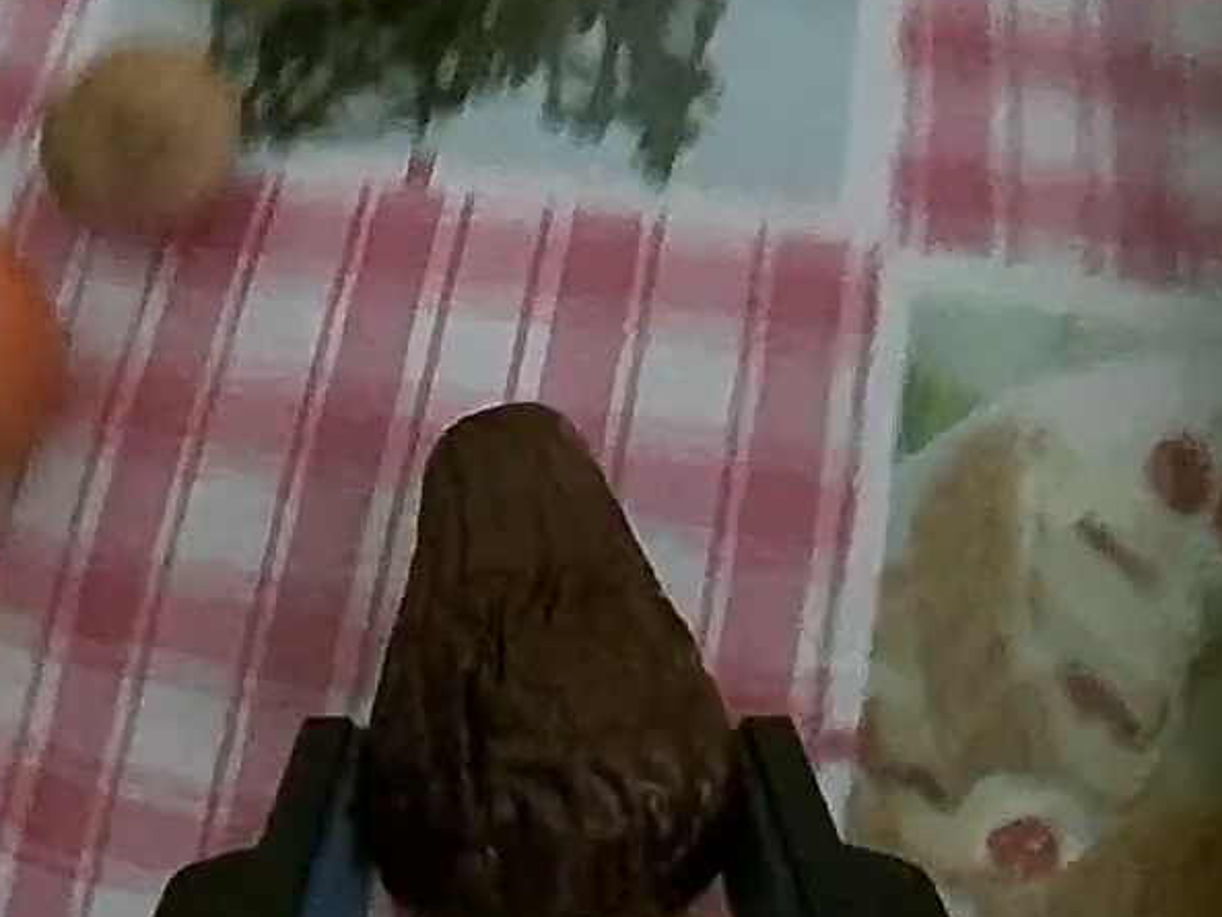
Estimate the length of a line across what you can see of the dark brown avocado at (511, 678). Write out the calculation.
Physical size: about 3.1 cm
Edge pixels: (386, 650), (730, 728)
Apparent size = sqrt((730 - 386)^2 + (728 - 650)^2) = 353 px
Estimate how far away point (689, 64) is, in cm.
16.9
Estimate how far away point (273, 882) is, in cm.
8.6
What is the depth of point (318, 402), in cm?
15.8
